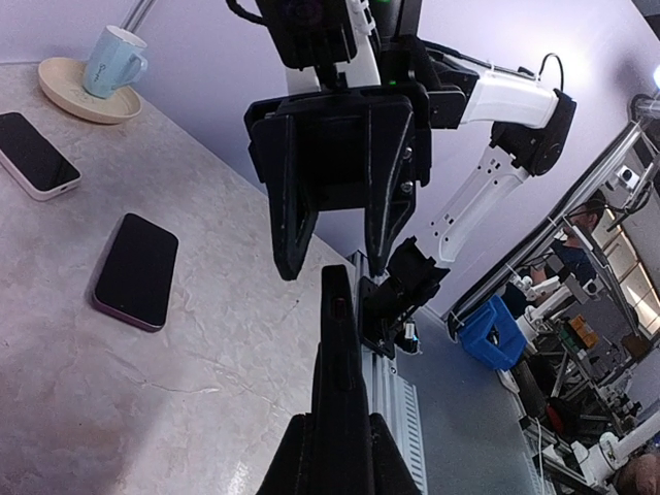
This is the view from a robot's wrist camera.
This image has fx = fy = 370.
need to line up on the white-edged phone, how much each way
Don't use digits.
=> Three hundred twenty-five millimetres to the left, forty-eight millimetres up
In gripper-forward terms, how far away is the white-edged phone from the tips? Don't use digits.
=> Two hundred forty-one millimetres
